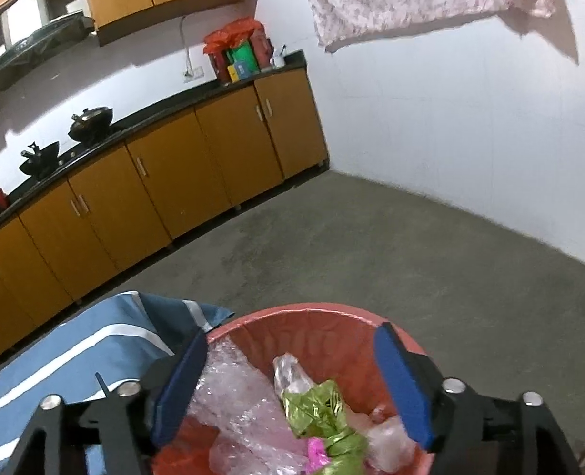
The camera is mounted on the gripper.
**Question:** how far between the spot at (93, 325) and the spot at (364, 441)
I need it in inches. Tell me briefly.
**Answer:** Taking depth into account, the spot at (93, 325) and the spot at (364, 441) are 17.2 inches apart.

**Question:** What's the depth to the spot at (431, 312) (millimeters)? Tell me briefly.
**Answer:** The spot at (431, 312) appears at a camera distance of 821 millimeters.

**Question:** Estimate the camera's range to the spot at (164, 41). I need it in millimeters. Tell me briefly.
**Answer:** From the lens, the spot at (164, 41) is about 1596 millimeters away.

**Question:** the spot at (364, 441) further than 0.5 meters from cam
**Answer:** No.

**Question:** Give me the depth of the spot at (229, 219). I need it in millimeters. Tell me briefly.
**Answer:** In camera coordinates, the spot at (229, 219) has a depth of 1811 millimeters.

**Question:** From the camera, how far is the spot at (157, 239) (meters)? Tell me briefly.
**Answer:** The spot at (157, 239) is at a depth of 1.560 meters.

